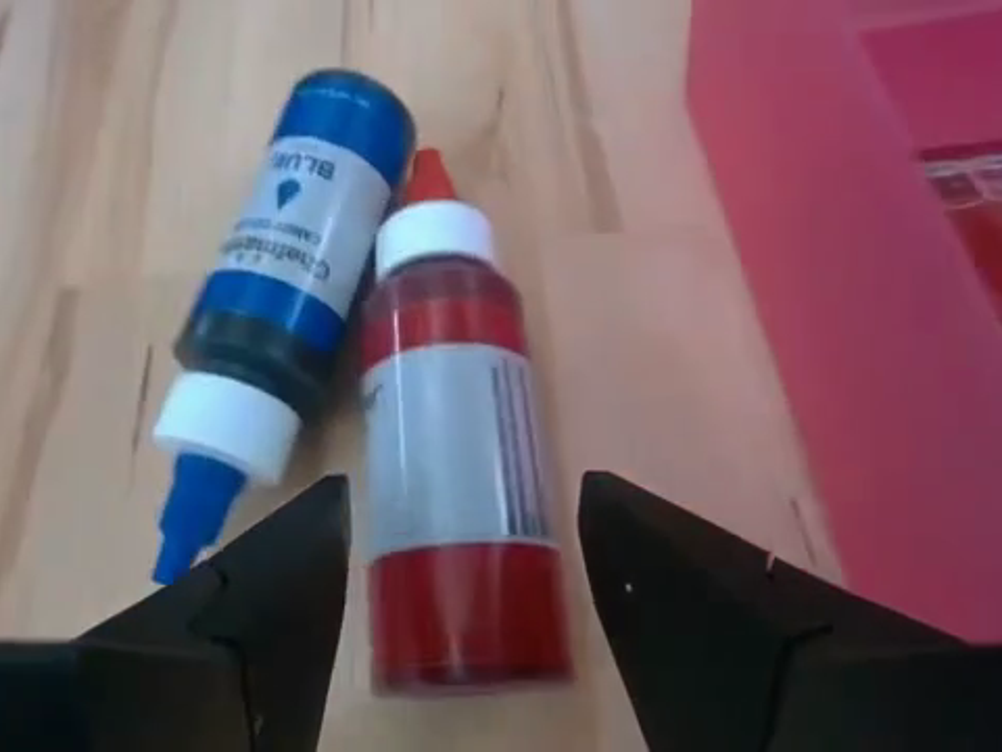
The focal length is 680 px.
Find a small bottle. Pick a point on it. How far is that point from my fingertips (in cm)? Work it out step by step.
Where the fingertips would meet: at (474, 500), depth ≈ 11.0 cm
Small bottle: at (464, 554), depth ≈ 10.8 cm
Forward = object depth - fingertip depth = 10.8 - 11.0 = -0.2 cm
Right of the fingertips ≈ -0.2 cm
Down from the fingertips ≈ 0.8 cm
Total distance = sqrt(forward^2 + right^2 + down^2) = sqrt((-0.2)^2 + (-0.2)^2 + 0.8^2) = 0.8 cm
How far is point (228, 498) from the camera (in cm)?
13.3
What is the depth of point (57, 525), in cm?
15.8
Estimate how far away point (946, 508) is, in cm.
9.3
